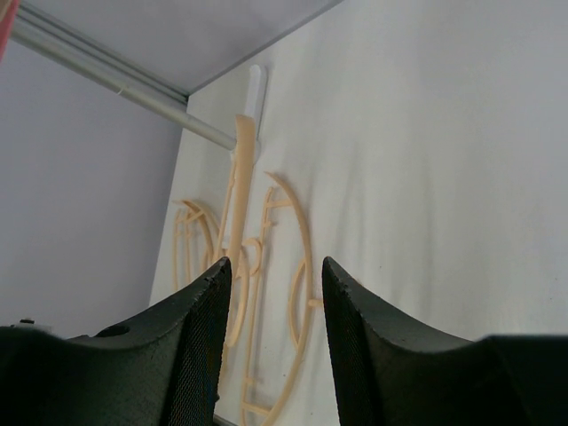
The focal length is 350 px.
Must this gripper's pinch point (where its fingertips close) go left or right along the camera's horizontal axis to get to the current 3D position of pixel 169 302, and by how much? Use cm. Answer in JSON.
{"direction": "left", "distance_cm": 2.8}

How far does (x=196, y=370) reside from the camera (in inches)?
3.40

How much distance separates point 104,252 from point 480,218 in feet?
2.516

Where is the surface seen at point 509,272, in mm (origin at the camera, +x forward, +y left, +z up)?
(323, -212, -53)

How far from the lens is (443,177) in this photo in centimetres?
39.1

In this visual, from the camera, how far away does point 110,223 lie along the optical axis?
2.676 feet

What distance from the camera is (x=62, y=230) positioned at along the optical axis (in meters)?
0.744

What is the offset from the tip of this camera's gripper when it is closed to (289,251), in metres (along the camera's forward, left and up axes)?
(0.378, -0.013, -0.034)

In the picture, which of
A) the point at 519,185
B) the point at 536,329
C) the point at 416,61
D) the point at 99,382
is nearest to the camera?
the point at 99,382

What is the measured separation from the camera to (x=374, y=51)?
512 millimetres

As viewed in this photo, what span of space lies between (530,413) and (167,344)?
0.190 ft

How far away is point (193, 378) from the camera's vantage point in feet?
0.270

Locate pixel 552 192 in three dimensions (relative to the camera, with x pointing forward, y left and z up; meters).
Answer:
(0.316, -0.247, 0.022)

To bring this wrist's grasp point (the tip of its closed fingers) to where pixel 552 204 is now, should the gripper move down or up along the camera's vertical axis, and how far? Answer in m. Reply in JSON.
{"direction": "up", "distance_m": 0.031}

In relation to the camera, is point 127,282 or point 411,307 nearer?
point 411,307

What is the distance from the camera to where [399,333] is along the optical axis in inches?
2.92

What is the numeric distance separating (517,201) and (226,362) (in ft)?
1.524

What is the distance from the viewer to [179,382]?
72 mm

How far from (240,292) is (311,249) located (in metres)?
0.151

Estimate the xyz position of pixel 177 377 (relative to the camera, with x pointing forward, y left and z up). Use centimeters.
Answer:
(7.0, 2.2, -3.3)

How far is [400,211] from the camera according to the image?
0.417 m

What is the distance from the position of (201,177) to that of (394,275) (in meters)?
0.500

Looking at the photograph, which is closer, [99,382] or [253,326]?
[99,382]

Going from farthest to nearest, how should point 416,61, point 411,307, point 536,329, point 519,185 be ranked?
point 416,61
point 411,307
point 519,185
point 536,329

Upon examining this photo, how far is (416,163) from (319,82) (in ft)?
0.808

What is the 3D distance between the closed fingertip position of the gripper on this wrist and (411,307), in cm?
28.2

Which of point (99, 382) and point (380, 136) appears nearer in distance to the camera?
point (99, 382)
